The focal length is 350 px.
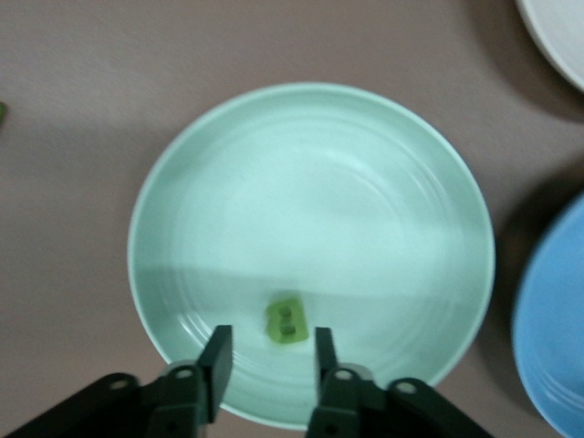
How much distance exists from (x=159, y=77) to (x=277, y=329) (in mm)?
161

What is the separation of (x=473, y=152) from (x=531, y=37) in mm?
65

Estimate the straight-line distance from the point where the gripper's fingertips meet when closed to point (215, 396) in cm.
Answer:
4.0

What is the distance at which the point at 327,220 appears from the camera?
0.209 meters

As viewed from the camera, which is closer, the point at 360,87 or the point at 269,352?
the point at 360,87

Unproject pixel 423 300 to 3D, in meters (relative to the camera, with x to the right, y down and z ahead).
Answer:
(0.079, 0.047, 0.215)

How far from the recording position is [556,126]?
19.7cm

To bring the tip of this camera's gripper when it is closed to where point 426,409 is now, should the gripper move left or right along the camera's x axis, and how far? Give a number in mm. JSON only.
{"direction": "right", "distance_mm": 47}

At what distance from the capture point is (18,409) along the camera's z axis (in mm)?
248

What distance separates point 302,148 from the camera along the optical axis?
199 millimetres

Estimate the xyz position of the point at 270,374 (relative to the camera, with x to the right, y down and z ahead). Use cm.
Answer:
(-1.5, 9.7, 22.5)

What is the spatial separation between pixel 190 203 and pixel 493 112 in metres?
0.179

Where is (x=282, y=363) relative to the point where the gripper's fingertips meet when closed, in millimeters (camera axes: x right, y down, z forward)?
(2, 28, 62)

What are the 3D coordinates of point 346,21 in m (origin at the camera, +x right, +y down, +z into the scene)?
(0.027, -0.108, 0.188)

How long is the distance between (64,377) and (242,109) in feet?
0.718

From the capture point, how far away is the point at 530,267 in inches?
7.54

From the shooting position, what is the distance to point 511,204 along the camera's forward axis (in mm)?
208

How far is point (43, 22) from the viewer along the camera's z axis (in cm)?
19.1

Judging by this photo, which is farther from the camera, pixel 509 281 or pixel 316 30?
pixel 509 281

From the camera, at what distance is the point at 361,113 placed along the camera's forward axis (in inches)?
7.37

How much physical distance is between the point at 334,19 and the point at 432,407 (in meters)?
0.184

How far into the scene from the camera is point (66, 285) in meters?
0.226

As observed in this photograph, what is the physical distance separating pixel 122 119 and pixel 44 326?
5.82 inches

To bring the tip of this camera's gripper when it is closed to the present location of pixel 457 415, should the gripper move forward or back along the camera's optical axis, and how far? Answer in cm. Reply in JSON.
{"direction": "back", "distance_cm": 6.8}

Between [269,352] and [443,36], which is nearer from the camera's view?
[443,36]
